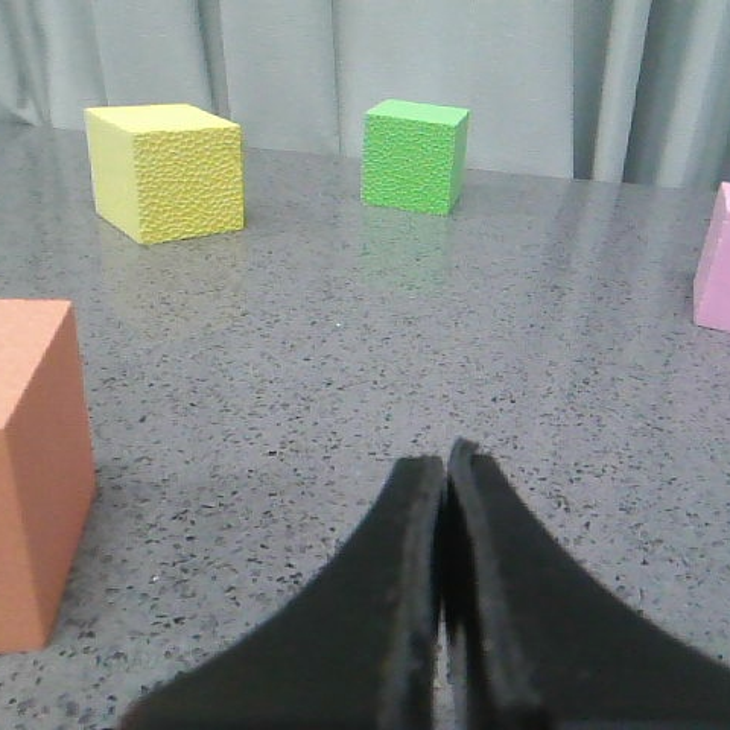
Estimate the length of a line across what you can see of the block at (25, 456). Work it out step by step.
Real size ≈ 8.3 cm
Endpoints: (25, 301), (25, 650)
Size in pixels = 650 − 301 = 349 px
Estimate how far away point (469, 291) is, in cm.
38.7
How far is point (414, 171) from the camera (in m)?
0.490
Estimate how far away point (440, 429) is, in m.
0.268
